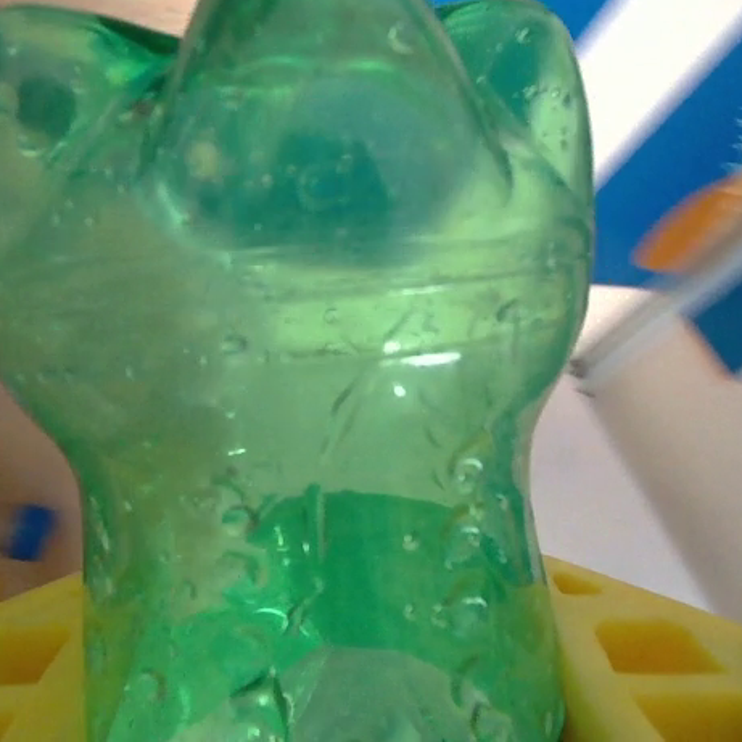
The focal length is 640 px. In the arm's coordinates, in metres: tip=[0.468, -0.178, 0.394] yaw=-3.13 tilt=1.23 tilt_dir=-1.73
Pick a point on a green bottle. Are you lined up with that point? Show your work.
Green bottle: pixel (325, 420)
Spot straight below the gripper: (336, 590)
Gap right in the picture ≈ -0.019 m
Gap up in the picture ≈ 0.002 m
Picture right, in the arm's axes = (cos(yaw), sin(yaw)) = (cos(-3.13), sin(-3.13)) = (-1.000, -0.012)
Picture up, in the arm's axes = (-sin(yaw), cos(yaw)) = (0.012, -1.000)
Move = gap right × picture right + gap up × picture up = -0.019 × (-1.000, -0.012) + 0.002 × (0.012, -1.000) = (0.019, -0.002) m
Target = tip + move = (0.468, -0.178) + (0.019, -0.002) = (0.487, -0.180) m
Length of the move = √(0.019² + (-0.002)²) = 0.019 m
Lined up (within 0.02 m)? 0.019 < 0.02, so yes
